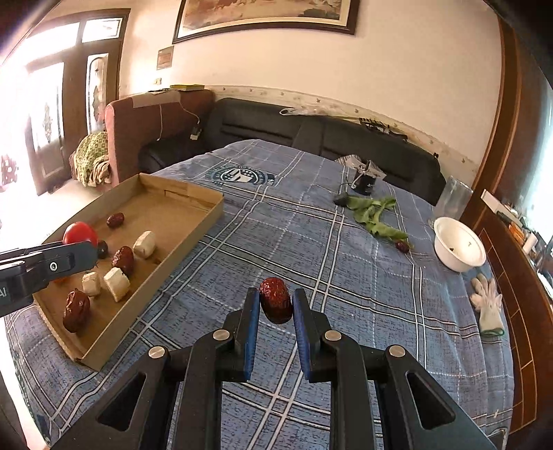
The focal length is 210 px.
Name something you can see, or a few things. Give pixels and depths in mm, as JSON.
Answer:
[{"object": "blue checked cloth", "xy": [363, 277], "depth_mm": 282}, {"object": "dried red date", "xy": [275, 305], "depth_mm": 115}]

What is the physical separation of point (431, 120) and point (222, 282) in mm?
1639

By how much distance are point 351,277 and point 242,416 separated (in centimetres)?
22.2

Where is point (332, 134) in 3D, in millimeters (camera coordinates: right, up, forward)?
(379, 669, 1201)

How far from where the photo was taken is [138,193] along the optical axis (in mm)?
354

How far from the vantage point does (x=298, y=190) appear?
1.473 ft

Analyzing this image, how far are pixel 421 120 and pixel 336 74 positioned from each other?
2.255ft

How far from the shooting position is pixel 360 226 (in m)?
0.38

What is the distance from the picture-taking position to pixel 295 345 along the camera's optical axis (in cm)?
19.5

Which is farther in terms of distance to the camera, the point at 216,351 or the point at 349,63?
the point at 349,63

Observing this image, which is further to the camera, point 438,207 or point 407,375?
point 438,207

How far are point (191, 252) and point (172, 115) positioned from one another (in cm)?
155.6

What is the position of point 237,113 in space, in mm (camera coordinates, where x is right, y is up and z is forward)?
(-269, 960, 1405)

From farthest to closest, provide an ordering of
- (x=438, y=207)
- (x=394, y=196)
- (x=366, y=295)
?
(x=394, y=196) → (x=438, y=207) → (x=366, y=295)

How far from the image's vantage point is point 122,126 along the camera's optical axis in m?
1.02

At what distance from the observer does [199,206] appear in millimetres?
343

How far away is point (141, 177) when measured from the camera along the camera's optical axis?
0.35 m

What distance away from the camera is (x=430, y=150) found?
43.08 inches
